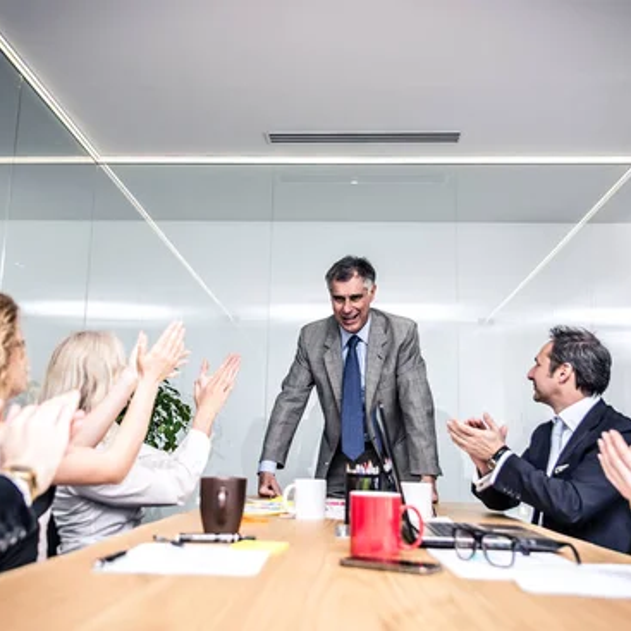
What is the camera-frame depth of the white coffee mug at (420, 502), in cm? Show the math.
Edges: (423, 482), (423, 523)
True size across the view ≈ 9.4 cm
Size in the image = 523 - 482 = 41 px
Focal length ≈ 700 px
Distance from the camera = focal length · true size / size in the image = 700 · 9.4 / 41 = 160.5 cm
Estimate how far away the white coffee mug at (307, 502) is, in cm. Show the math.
Edges: (282, 496), (326, 496)
True size across the view ≈ 11.2 cm
Size in the image = 326 - 282 = 44 px
Distance from the camera = focal length · true size / size in the image = 700 · 11.2 / 44 = 178.2 cm
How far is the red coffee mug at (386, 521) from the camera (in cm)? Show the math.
Edges: (348, 525), (424, 525)
True size across the view ≈ 11.4 cm
Size in the image = 424 - 348 = 76 px
Distance from the camera = focal length · true size / size in the image = 700 · 11.4 / 76 = 105.0 cm
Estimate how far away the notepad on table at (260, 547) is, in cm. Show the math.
Edges: (231, 544), (287, 548)
True size across the view ≈ 9.5 cm
Size in the image = √((287 - 231)² + (548 - 544)²) = 56 px
Distance from the camera = focal length · true size / size in the image = 700 · 9.5 / 56 = 118.8 cm
